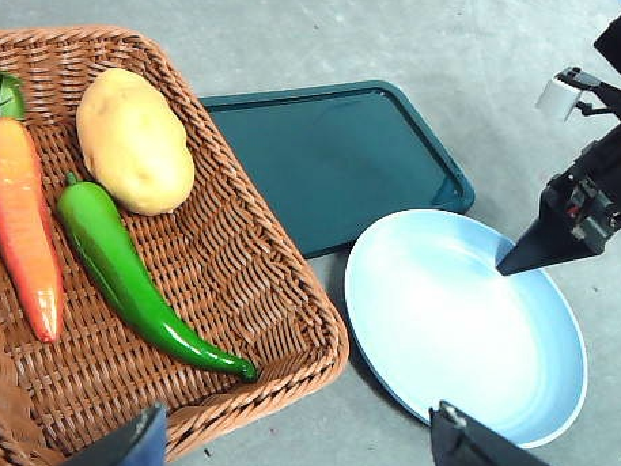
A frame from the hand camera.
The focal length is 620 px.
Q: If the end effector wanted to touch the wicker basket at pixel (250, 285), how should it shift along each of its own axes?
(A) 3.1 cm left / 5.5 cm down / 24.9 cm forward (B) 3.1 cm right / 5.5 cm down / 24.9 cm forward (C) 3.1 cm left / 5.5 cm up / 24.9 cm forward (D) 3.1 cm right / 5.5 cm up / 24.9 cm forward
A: (A) 3.1 cm left / 5.5 cm down / 24.9 cm forward
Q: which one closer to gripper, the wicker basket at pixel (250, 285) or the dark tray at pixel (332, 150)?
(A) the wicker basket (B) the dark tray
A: (A) the wicker basket
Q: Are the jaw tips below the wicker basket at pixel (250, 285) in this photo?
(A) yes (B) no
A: (A) yes
